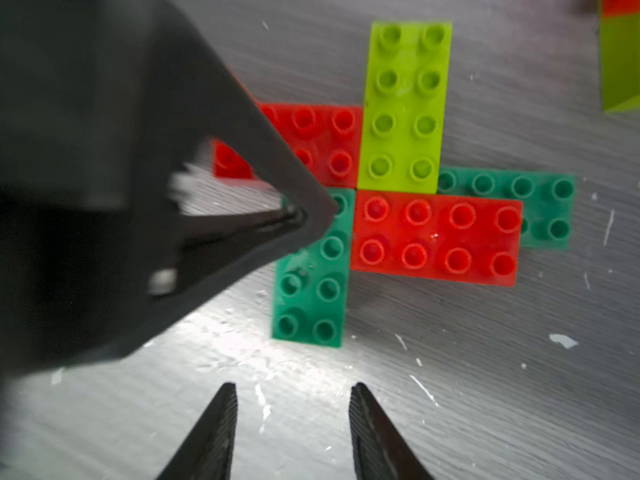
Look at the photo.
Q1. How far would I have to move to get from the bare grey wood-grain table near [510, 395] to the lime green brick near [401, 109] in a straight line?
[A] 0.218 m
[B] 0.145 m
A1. [B]

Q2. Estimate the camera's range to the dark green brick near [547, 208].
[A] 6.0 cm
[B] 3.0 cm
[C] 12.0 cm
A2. [C]

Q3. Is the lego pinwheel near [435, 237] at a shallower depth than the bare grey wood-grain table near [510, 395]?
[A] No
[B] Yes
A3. [B]

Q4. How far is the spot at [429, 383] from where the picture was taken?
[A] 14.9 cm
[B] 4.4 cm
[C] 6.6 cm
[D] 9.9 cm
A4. [A]

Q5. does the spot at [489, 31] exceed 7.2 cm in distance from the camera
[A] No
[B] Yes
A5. [B]

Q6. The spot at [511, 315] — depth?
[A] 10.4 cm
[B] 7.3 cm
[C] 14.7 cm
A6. [C]

